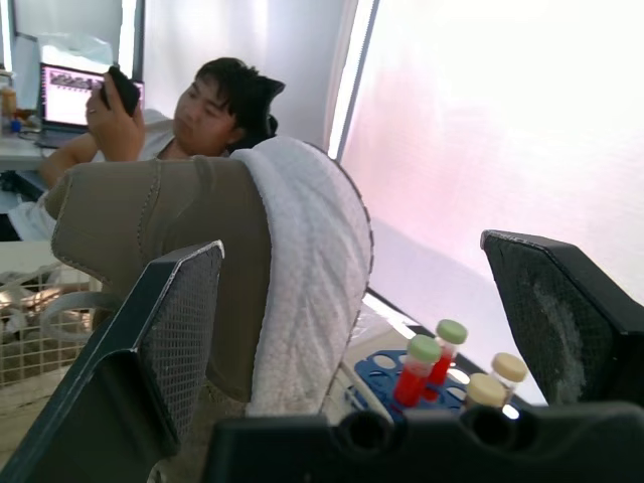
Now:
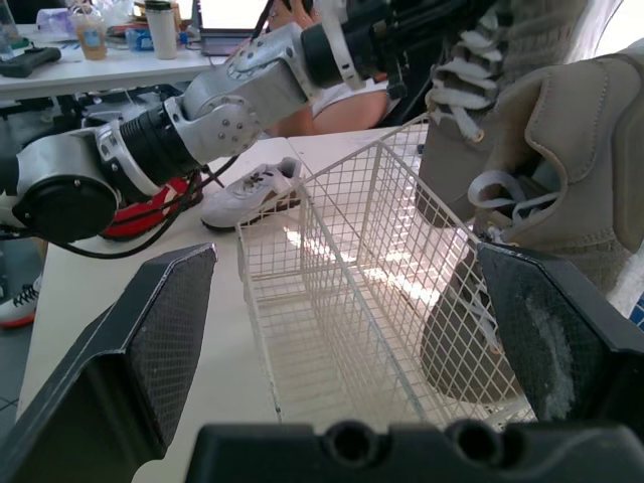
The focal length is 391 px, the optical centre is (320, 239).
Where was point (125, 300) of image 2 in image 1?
on the gripper
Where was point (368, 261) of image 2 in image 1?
hidden
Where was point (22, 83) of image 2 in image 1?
out of view
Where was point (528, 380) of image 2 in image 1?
on the gripper
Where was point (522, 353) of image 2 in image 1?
on the gripper
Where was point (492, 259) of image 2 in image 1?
on the gripper
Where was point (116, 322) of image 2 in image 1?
on the gripper
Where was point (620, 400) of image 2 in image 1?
on the gripper
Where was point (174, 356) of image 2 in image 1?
on the gripper
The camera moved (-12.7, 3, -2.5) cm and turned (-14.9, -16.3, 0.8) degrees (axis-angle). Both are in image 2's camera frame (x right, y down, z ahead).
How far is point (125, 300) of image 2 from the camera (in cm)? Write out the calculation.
Match in image 1: it moves with the camera, so can't triangulate
Depth by eye ~ 6.8 cm
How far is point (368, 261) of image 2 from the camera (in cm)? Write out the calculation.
Match in image 1: hidden, so can't triangulate
Depth by eye ~ 46.4 cm
